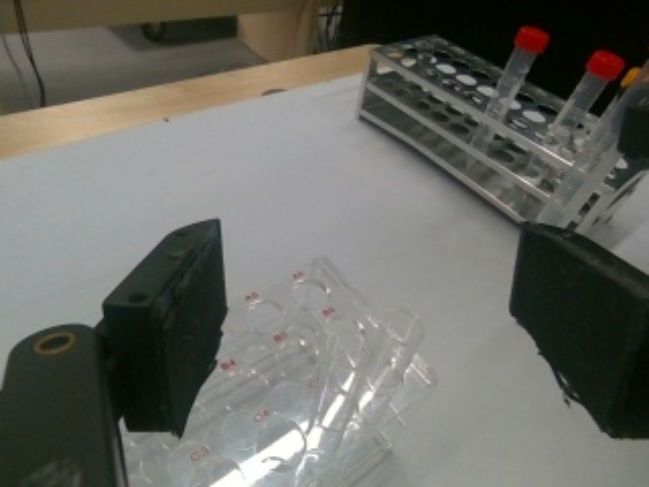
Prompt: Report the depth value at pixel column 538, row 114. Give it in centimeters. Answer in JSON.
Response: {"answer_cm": 36}

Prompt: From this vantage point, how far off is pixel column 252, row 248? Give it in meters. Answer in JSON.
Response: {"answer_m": 0.31}

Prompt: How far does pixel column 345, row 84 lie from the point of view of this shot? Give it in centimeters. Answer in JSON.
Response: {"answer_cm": 51}

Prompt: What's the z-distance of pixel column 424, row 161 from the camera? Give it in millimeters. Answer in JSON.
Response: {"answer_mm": 420}

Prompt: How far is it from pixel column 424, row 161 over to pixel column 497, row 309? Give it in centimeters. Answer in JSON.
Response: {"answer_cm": 17}

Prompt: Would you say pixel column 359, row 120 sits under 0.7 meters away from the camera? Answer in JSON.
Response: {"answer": true}

